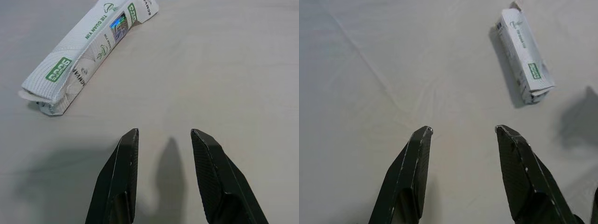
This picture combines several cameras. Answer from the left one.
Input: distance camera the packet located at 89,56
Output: 16.4cm
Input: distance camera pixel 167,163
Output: 13.3cm
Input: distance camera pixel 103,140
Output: 14.9cm
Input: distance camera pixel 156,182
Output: 12.8cm
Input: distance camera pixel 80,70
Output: 16.0cm
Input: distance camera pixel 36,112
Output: 16.9cm
